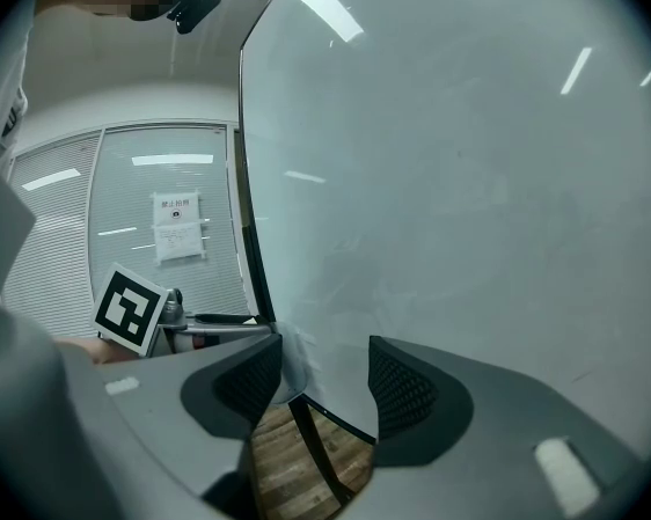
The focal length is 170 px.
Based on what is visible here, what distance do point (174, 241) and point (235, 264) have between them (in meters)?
0.466

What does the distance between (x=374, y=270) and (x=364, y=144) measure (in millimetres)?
96

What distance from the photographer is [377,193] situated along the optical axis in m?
0.117

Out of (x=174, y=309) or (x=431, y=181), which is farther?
(x=174, y=309)

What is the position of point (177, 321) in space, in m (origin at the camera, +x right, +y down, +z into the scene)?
(-0.158, 0.067, 0.150)

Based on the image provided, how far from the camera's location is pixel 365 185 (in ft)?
0.402

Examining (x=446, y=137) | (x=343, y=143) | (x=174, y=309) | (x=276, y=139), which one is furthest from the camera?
(x=276, y=139)

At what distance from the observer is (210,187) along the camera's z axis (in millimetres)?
1141

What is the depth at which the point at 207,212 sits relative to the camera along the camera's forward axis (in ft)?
3.686

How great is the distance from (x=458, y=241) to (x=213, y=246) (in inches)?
54.12

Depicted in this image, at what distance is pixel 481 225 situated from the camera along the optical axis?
0.075m

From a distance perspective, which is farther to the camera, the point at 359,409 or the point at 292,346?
the point at 292,346

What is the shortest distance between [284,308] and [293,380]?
4.04 inches

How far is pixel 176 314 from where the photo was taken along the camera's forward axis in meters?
0.158

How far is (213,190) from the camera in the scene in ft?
3.799

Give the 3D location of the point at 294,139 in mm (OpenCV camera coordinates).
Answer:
(-34, -135, 171)

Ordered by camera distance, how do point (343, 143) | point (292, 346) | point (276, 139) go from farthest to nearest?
1. point (292, 346)
2. point (276, 139)
3. point (343, 143)

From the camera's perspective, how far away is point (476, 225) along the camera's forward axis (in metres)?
0.076

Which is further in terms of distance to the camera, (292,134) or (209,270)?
(209,270)

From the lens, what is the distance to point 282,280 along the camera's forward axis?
0.240m

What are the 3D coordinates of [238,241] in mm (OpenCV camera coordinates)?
(-652, -137, 1221)

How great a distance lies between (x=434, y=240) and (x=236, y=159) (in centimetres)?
165.8

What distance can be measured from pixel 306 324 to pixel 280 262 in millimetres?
90
